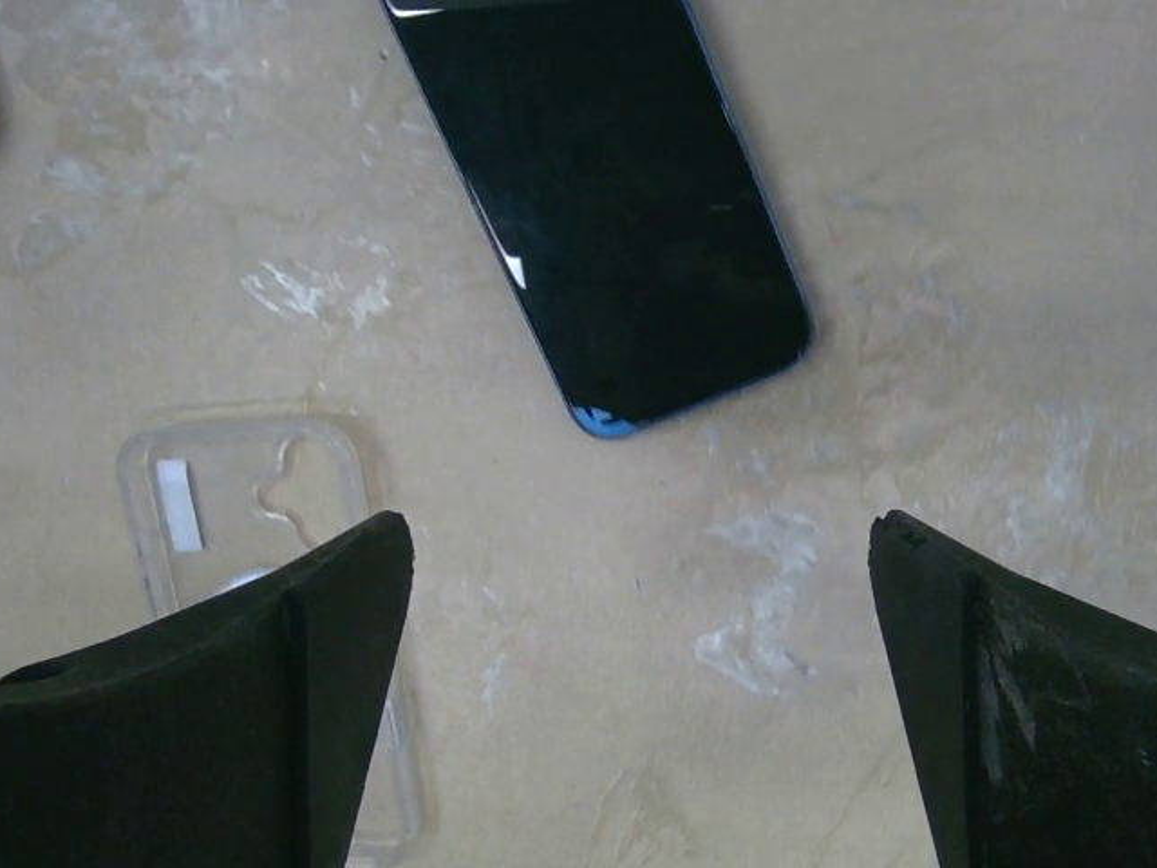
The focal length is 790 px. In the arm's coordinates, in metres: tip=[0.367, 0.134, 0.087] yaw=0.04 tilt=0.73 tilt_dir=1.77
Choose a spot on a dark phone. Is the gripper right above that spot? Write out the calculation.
Dark phone: at (573, 94)
Spot straight below the gripper: (682, 451)
Error right in the picture ≈ -0.027 m
Error up in the picture ≈ 0.094 m
Picture right, in the arm's axes = (cos(yaw), sin(yaw)) = (cos(0.04), sin(0.04)) = (0.999, 0.040)
Picture up, in the arm's axes = (-sin(yaw), cos(yaw)) = (-0.040, 0.999)
Move = error right × picture right + error up × picture up = -0.027 × (0.999, 0.040) + 0.094 × (-0.040, 0.999) = (-0.031, 0.093) m
Goal = tip + move = (0.367, 0.134) + (-0.031, 0.093) = (0.336, 0.227) m
Length of the move = √((-0.031)² + 0.093²) = 0.098 m
Lined up (within 0.02 m)? 0.098 ≥ 0.02, so no
